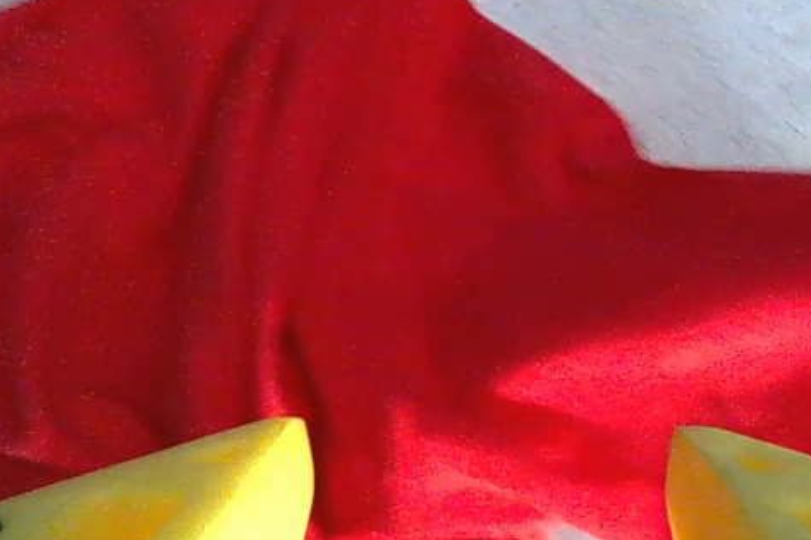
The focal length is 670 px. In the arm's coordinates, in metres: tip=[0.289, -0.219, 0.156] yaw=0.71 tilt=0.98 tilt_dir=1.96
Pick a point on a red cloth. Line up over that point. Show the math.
Red cloth: at (251, 179)
Going straight down, the gripper lands at: (321, 490)
Error right in the image ≈ -0.031 m
Error up in the image ≈ 0.095 m
Image right, in the arm's axes = (cos(yaw), sin(yaw)) = (cos(0.71), sin(0.71)) = (0.758, 0.652)
Image up, in the arm's axes = (-sin(yaw), cos(yaw)) = (-0.652, 0.758)
Move = error right * image right + error up * image up = -0.031 * (0.758, 0.652) + 0.095 * (-0.652, 0.758) = (-0.085, 0.052) m
Goal = tip + move = (0.289, -0.219) + (-0.085, 0.052) = (0.204, -0.167) m
Length of the move = sqrt((-0.085)^2 + 0.052^2) = 0.100 m
Already lined up (within 0.02 m)? 0.100 >= 0.02, so no
